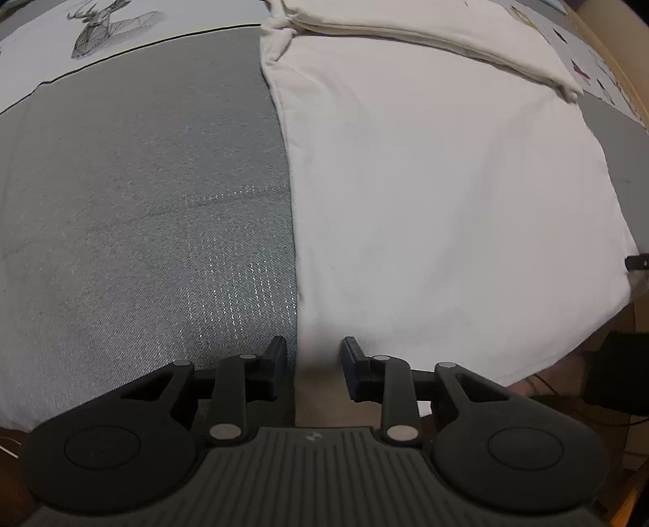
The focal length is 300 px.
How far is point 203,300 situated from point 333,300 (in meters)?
0.079

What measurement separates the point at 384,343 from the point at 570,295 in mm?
194

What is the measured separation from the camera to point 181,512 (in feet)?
0.115

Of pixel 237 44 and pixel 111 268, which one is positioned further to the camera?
pixel 237 44

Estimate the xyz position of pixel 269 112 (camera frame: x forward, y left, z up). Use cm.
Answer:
(20.4, 3.5, 12.0)

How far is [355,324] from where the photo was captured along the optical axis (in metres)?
0.177

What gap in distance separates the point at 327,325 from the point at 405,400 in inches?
3.99

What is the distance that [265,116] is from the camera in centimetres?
20.3

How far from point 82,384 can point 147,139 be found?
18.4 centimetres

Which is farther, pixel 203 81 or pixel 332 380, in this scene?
pixel 203 81

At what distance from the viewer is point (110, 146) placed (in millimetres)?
181

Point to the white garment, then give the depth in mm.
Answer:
(446, 183), 205 mm

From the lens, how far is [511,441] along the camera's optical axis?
4.9 cm

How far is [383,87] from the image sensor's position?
0.216 m

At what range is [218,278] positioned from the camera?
17.8 cm

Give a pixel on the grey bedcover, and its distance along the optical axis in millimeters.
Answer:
(142, 183), 181 millimeters

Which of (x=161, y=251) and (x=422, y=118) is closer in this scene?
(x=161, y=251)

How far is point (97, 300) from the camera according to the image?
6.42 inches

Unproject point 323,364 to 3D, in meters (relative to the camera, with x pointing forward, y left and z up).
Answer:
(0.170, -0.004, -0.054)
